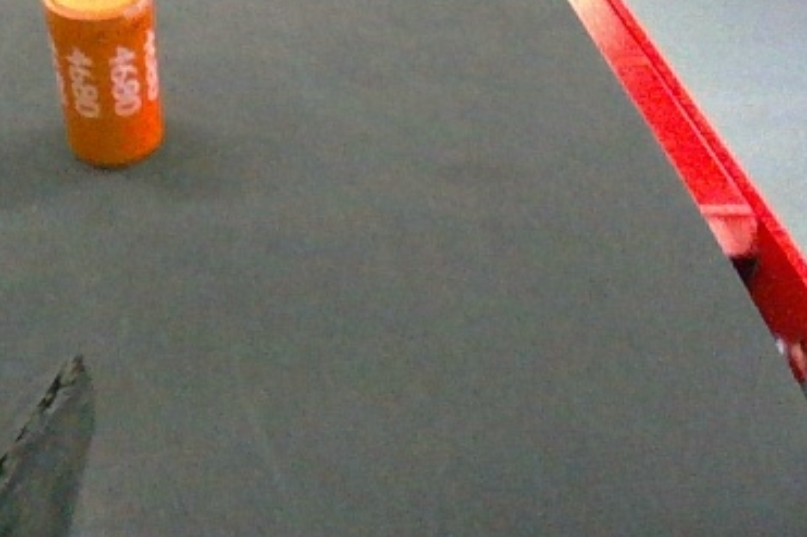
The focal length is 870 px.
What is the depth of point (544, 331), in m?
0.344
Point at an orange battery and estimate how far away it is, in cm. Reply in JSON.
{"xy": [98, 11], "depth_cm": 34.9}
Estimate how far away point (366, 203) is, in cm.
39.1
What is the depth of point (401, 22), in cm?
52.2
